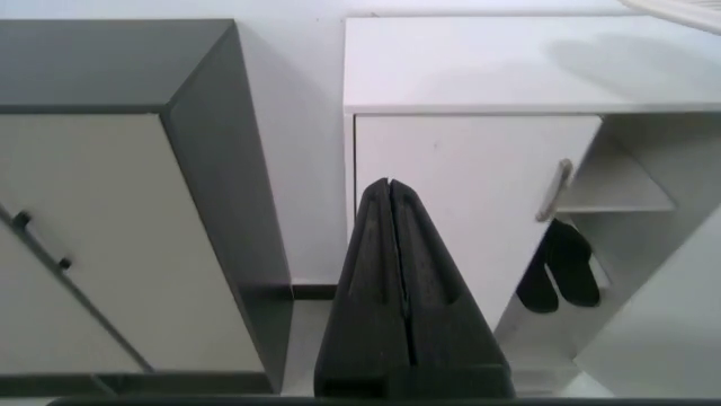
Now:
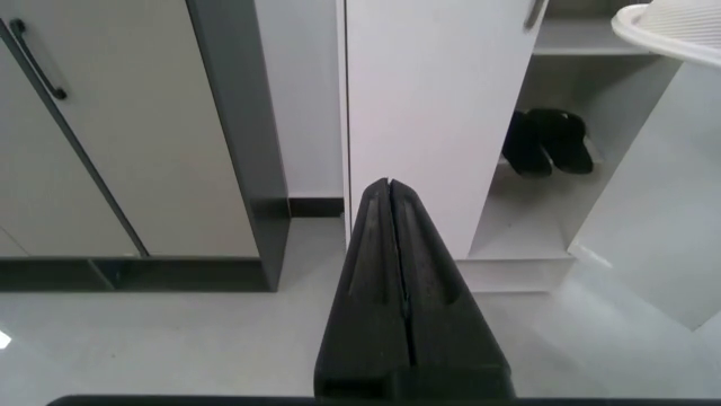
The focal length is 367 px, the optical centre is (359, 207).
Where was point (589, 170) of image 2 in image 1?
[597, 301]
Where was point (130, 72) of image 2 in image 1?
[135, 246]
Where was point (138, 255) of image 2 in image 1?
[141, 371]
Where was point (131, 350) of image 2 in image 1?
out of view
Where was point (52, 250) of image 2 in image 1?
[54, 368]
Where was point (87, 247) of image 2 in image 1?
[90, 365]
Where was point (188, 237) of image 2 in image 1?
[194, 357]
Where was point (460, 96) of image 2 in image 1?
[472, 263]
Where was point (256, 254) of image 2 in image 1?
[262, 368]
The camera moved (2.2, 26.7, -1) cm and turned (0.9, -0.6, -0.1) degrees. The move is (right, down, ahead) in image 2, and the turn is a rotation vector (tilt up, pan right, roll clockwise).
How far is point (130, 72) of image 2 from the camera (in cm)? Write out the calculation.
Same point in image 1: (135, 246)
Lens distortion: small
With the camera's turn undone = (135, 246) rotated by (-0.9, 0.6, 0.1) degrees = (140, 251)
Parallax in y = 251 - 72 = 179 px
Pixels from centre = 251 - 207 = 44 px
Depth = (focal length * move down - pixels from centre * move ahead) / parallax = (367 * 26.7 - 44 * (-1)) / 179 = (9798.9 - (-44)) / 179 = 9842.9 / 179 = 55.0 cm
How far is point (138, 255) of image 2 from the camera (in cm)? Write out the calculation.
Same point in image 1: (141, 371)
Lens distortion: small
With the camera's turn undone = (141, 371) rotated by (-0.9, 0.6, 0.1) degrees = (144, 377)
Parallax in y = 377 - 255 = 122 px
Pixels from centre = 377 - 207 = 170 px
Depth = (focal length * move down - pixels from centre * move ahead) / parallax = (367 * 26.7 - 170 * (-1)) / 122 = (9798.9 - (-170)) / 122 = 9968.9 / 122 = 81.7 cm
